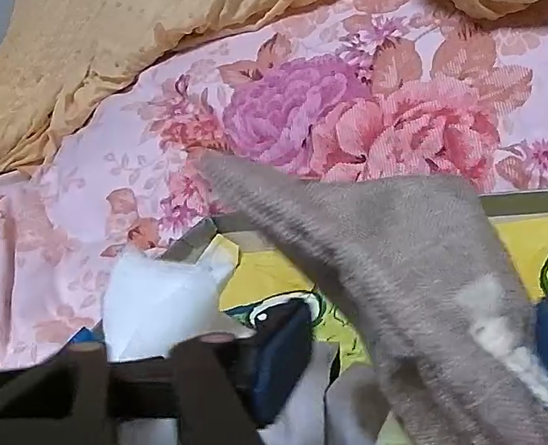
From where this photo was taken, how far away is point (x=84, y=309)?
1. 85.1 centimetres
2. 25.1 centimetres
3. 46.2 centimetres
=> 3
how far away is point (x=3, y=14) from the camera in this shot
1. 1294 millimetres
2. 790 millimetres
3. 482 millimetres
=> 1
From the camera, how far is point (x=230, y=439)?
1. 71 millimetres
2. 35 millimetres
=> 1
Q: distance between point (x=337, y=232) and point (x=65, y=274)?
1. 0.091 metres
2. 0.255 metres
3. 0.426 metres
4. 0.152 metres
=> 3
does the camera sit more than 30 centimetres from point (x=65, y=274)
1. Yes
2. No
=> 1
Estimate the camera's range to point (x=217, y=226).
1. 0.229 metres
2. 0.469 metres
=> 2
